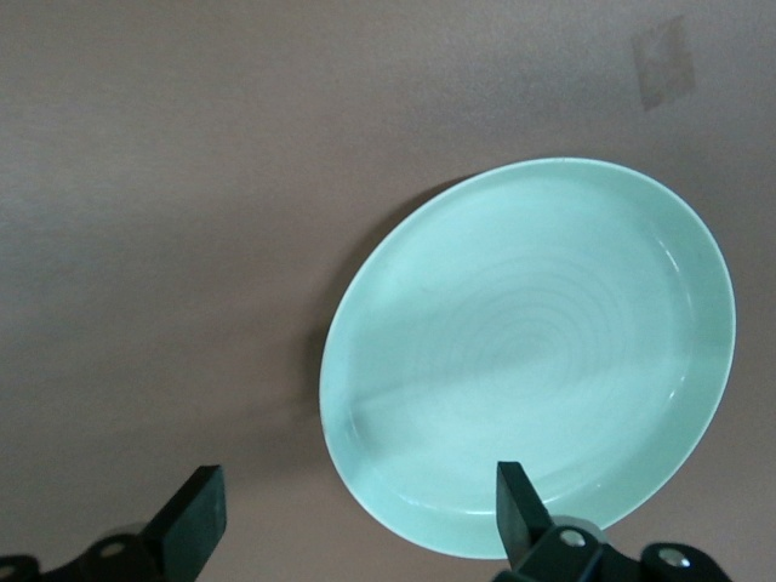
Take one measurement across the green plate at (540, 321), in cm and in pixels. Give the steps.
True size ≈ 19.2 cm
Edges: (322, 415), (732, 294)
Size in the image = √((732 − 322)² + (415 − 294)²) = 427 px
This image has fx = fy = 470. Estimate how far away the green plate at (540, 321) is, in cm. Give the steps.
Depth = focal length × true size ÷ size in the image = 470 × 19.2 ÷ 427 = 21.1 cm
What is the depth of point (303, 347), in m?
0.20
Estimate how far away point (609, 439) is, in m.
0.24
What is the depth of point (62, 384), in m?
0.19
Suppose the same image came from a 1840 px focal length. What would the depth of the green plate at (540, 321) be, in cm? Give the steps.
Depth = focal length × true size ÷ size in the image = 1840 × 19.2 ÷ 427 = 82.7 cm
